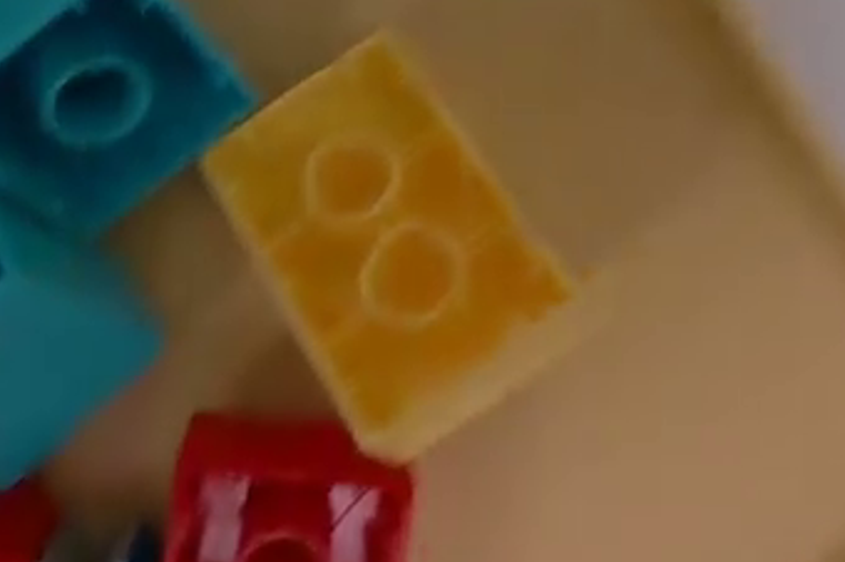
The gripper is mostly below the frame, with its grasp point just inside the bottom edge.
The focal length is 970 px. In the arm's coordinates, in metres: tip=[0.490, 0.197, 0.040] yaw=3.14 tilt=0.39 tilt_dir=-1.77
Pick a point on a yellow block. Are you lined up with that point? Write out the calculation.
Yellow block: at (418, 292)
Spot straight below the gripper: (393, 469)
Gap right in the image ≈ 0.004 m
Gap up in the image ≈ 0.020 m
Image right, in the arm's axes = (cos(yaw), sin(yaw)) = (cos(3.14), sin(3.14)) = (-1.000, 0.002)
Image up, in the arm's axes = (-sin(yaw), cos(yaw)) = (-0.002, -1.000)
Move = gap right × image right + gap up × image up = 0.004 × (-1.000, 0.002) + 0.020 × (-0.002, -1.000) = (-0.004, -0.020) m
Goal = tip + move = (0.490, 0.197) + (-0.004, -0.020) = (0.486, 0.177) m
Distance to move = √((-0.004)² + (-0.020)²) = 0.02040 m
Lined up (within 0.02 m)? 0.02040 ≥ 0.02, so no
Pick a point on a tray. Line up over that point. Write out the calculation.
Tray: at (644, 540)
Spot straight below the gripper: (393, 469)
Gap right in the image ≈ 0.043 m
Gap up in the image ≈ -0.027 m
Image right, in the arm's axes = (cos(yaw), sin(yaw)) = (cos(3.14), sin(3.14)) = (-1.000, 0.002)
Image up, in the arm's axes = (-sin(yaw), cos(yaw)) = (-0.002, -1.000)
Move = gap right × image right + gap up × image up = 0.043 × (-1.000, 0.002) + (-0.027) × (-0.002, -1.000) = (-0.043, 0.027) m
Goal = tip + move = (0.490, 0.197) + (-0.043, 0.027) = (0.447, 0.224) m
Distance to move = √((-0.043)² + 0.027²) = 0.051 m
Lined up before moving (within 0.02 m)? 0.051 ≥ 0.02, so no
